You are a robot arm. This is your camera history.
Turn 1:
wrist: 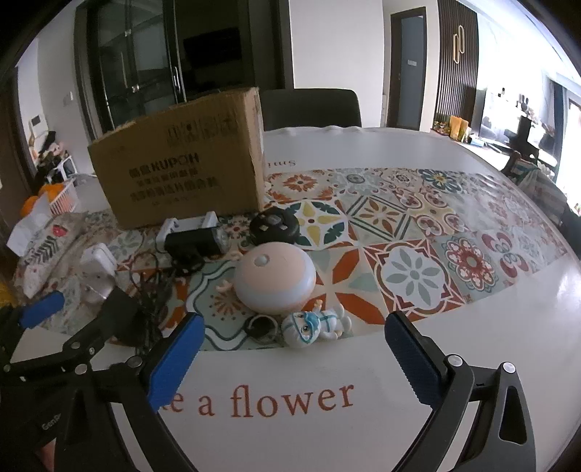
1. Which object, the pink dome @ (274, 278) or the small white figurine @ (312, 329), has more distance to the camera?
the pink dome
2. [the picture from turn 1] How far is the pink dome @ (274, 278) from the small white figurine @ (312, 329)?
4.9 centimetres
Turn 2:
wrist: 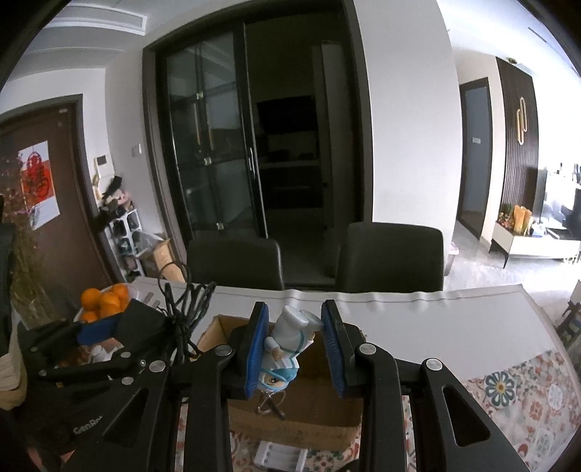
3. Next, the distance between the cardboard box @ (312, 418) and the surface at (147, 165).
185.8 centimetres
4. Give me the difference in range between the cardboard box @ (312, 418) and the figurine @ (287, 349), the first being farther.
18.0 centimetres
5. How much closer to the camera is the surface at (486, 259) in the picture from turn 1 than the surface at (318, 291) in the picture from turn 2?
149.4 centimetres
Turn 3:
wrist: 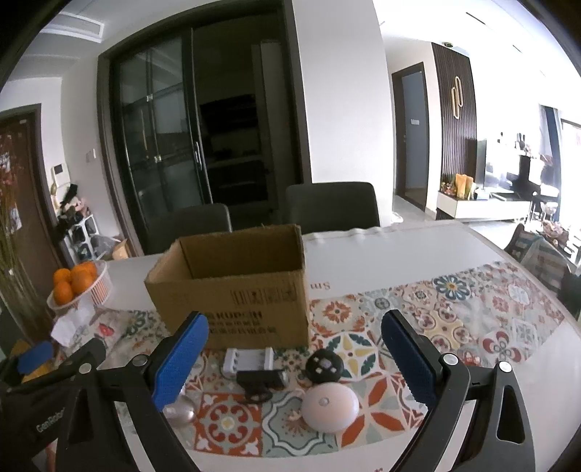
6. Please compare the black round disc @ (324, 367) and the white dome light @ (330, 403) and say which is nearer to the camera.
the white dome light
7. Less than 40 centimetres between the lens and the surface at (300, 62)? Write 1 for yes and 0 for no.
0
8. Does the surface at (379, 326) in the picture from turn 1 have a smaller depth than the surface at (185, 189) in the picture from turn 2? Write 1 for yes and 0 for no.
1
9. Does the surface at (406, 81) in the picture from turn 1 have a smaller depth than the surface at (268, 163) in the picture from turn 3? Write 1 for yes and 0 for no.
0
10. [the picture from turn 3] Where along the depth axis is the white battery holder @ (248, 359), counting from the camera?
31.4 centimetres
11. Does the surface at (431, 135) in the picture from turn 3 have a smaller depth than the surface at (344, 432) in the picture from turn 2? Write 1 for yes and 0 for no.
0
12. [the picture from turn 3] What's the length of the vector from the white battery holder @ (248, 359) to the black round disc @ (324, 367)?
12.0 centimetres
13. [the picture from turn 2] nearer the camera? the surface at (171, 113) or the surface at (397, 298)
the surface at (397, 298)
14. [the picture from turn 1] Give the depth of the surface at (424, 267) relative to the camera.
20.8 centimetres
